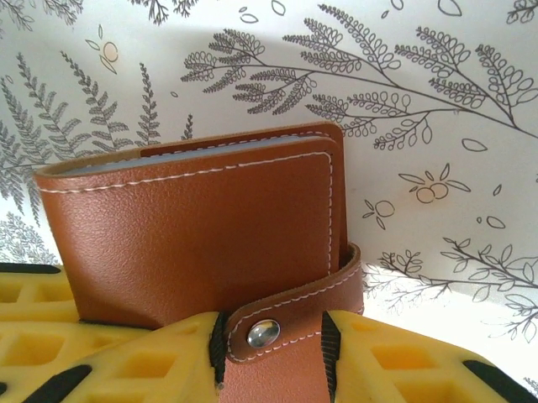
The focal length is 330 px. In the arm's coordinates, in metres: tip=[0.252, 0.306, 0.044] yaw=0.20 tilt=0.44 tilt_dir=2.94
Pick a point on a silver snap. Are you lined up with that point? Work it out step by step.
Silver snap: pixel (263, 333)
Spot straight below the gripper: (275, 326)
Gap right in the picture ≈ -0.002 m
Gap up in the picture ≈ 0.001 m
Picture right, in the arm's axes = (cos(yaw), sin(yaw)) = (cos(0.20), sin(0.20)) = (0.980, 0.199)
Picture up, in the arm's axes = (-sin(yaw), cos(yaw)) = (-0.199, 0.980)
Move = gap right × picture right + gap up × picture up = -0.002 × (0.980, 0.199) + 0.001 × (-0.199, 0.980) = (-0.002, 0.001) m
Target = tip + move = (0.252, 0.306) + (-0.002, 0.001) = (0.250, 0.307) m
Distance to move = √((-0.002)² + 0.001²) = 0.002 m
Lined up (within 0.02 m)? 0.002 < 0.02, so yes
